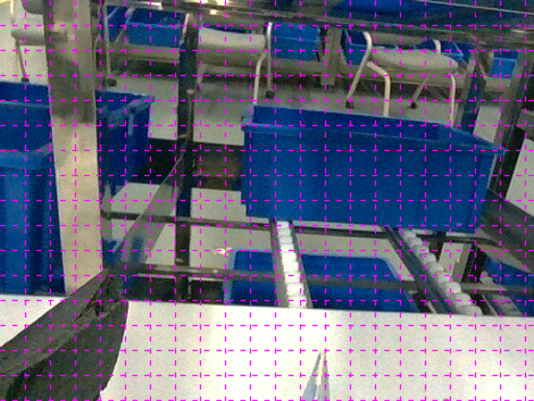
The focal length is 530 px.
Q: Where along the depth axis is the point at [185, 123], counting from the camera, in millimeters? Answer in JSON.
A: {"result_mm": 1166}
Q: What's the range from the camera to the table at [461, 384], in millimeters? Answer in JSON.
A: {"result_mm": 476}
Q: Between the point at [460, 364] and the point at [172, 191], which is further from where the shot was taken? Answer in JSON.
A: {"result": "point at [172, 191]"}
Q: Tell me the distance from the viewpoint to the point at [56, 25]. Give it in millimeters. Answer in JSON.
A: {"result_mm": 421}
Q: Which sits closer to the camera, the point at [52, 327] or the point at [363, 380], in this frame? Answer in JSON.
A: {"result": "point at [52, 327]"}
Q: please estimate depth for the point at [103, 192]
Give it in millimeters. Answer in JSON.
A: {"result_mm": 505}
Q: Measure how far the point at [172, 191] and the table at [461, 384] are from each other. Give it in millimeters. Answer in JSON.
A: {"result_mm": 692}
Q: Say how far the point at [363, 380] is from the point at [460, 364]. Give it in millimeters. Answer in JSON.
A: {"result_mm": 97}
